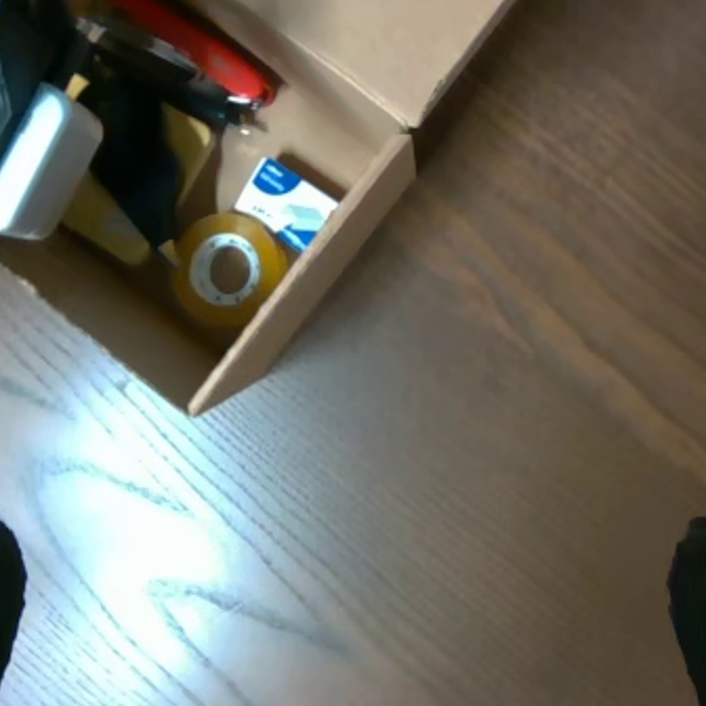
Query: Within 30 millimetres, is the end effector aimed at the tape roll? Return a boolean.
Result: False
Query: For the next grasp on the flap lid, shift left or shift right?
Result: right
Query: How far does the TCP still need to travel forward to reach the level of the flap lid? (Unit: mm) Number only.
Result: 187
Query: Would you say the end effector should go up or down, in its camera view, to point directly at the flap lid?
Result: up
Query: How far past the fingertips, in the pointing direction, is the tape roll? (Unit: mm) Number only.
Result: 250
